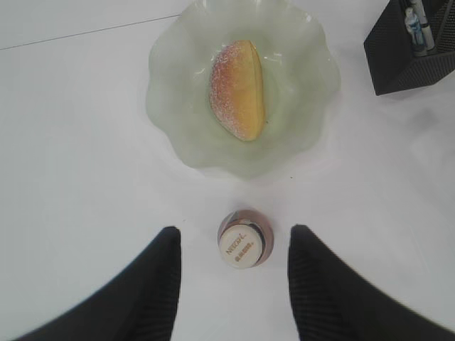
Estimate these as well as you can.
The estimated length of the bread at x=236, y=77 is 109 millimeters.
